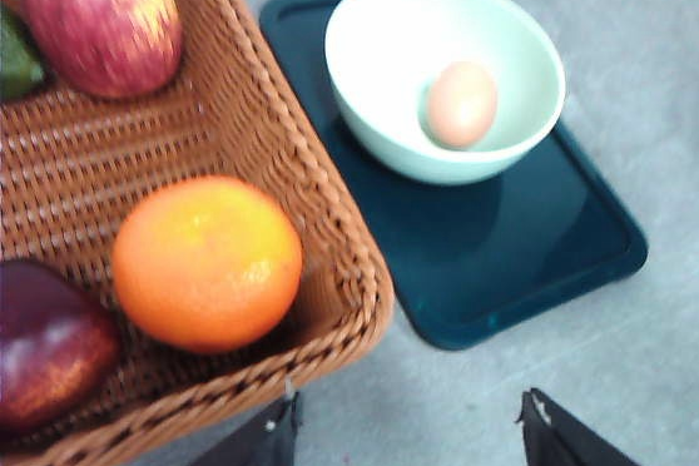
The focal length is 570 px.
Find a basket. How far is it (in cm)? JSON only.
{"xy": [84, 155], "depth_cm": 30.2}
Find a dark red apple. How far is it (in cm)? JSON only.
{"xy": [104, 26], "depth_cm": 27.0}
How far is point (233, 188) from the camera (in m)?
0.24
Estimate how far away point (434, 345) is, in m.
0.31
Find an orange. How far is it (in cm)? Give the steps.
Pixel: (207, 256)
Edges: (206, 177), (206, 352)
Size in pixels = 352 - 177 = 175 px
True size: about 7.5 cm
Depth = focal length * true size / size in pixels = 570 * 7.5 / 175 = 24.4 cm
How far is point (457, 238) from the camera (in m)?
0.34
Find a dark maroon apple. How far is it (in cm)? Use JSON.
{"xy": [59, 337], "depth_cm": 20.6}
